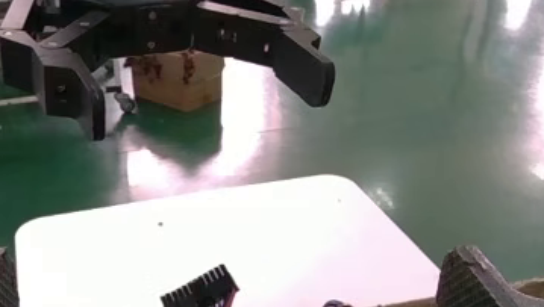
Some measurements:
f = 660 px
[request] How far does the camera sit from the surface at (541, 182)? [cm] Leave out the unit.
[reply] 269.7
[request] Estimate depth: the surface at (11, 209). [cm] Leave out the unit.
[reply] 233.3
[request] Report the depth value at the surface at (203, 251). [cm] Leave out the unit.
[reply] 97.1
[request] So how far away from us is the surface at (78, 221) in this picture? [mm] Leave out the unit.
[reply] 1022
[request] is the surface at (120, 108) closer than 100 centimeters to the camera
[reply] No
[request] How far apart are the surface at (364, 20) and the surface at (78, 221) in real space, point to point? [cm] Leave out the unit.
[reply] 373.6
